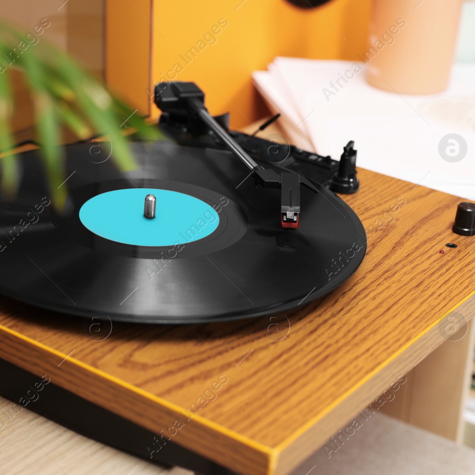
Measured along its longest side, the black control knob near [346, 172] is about 44 millimeters.
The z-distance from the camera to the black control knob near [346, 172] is 851 millimeters.
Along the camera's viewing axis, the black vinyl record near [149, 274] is 649 millimeters out.
